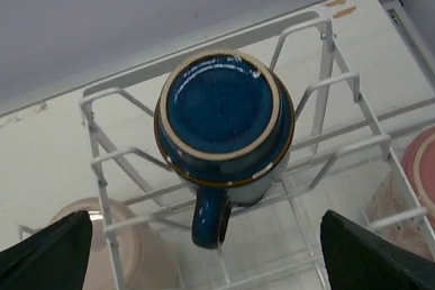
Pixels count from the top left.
The sideways correction needed to align the end effector with the upturned dark blue mug at pixel (224, 112) is 0.8 centimeters to the right.
The approach-axis offset between the TCP and the upturned dark blue mug at pixel (224, 112) is 4.9 centimeters.
